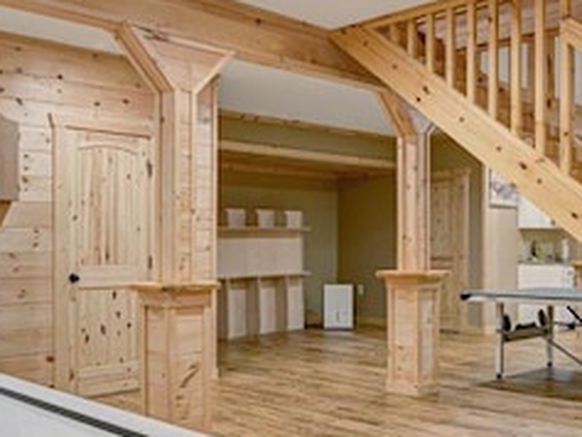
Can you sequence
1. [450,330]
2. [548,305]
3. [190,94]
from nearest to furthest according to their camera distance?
[190,94] → [548,305] → [450,330]

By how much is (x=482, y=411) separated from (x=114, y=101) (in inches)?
132

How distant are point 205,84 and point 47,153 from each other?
4.62ft

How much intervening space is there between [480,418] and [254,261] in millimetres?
4621

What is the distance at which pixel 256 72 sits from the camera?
224 inches

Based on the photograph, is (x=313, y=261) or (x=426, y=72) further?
(x=313, y=261)

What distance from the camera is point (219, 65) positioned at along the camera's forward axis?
14.1 ft

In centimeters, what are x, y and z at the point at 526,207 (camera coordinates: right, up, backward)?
(307, 13, -1003)

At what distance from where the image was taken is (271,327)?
924 centimetres

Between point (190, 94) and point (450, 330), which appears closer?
point (190, 94)

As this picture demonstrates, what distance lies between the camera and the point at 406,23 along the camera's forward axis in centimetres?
479

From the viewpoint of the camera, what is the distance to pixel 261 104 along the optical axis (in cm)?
702

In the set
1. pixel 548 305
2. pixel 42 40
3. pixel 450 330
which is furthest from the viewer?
pixel 450 330

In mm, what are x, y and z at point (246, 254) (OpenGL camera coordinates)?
(-556, -438, -8942)

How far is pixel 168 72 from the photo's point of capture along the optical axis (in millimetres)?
4075

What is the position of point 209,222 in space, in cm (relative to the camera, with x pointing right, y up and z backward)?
(-50, -3, -444)

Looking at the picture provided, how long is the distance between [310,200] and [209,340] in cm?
639

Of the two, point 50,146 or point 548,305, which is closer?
point 50,146

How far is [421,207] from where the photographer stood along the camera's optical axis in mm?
5563

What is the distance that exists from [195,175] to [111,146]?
4.45ft

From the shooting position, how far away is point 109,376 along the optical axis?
205 inches

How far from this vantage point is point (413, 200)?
555 cm

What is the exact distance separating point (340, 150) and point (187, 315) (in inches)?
199
